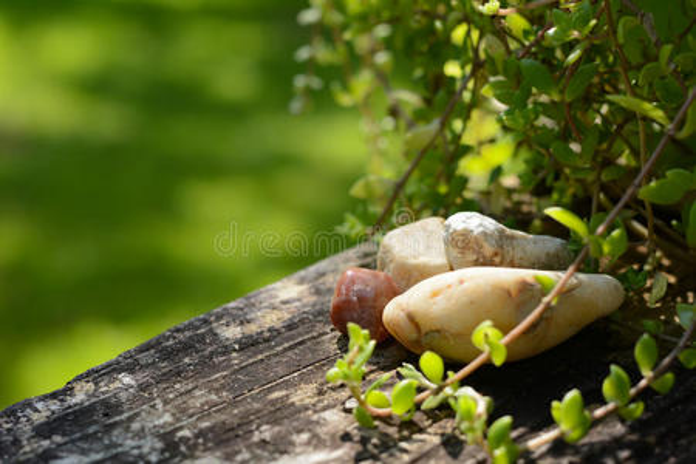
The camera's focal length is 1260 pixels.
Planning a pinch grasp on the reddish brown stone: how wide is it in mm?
22 mm.
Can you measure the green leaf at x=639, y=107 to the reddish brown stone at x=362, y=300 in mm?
104 mm.
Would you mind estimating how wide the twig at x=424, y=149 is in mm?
2 mm.
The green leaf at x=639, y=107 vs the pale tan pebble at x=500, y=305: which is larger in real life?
The pale tan pebble.
